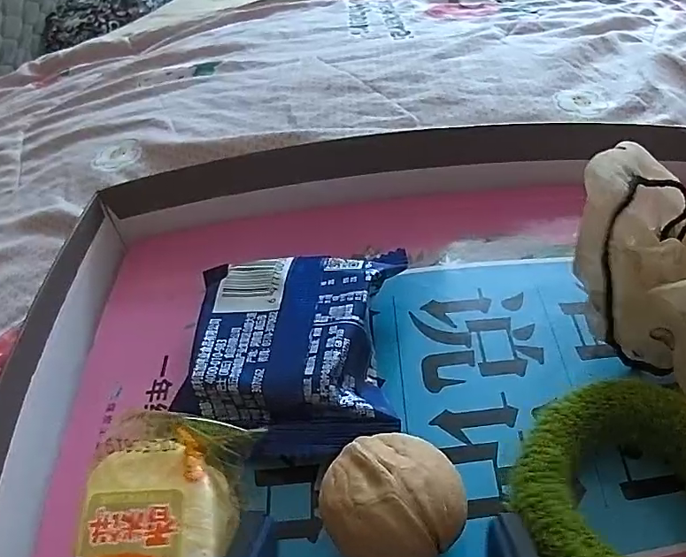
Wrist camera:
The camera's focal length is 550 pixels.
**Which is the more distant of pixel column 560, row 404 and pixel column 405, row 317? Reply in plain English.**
Pixel column 405, row 317 is the more distant one.

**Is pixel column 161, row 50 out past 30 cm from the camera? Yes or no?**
Yes

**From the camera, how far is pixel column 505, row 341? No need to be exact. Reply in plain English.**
Maybe 17 cm.

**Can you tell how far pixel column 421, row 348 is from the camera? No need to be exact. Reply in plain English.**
I'd say 17 cm.

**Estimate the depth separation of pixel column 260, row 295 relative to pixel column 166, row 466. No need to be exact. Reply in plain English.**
4 cm, approximately.

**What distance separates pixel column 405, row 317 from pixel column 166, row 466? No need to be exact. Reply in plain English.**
Somewhere around 9 cm.

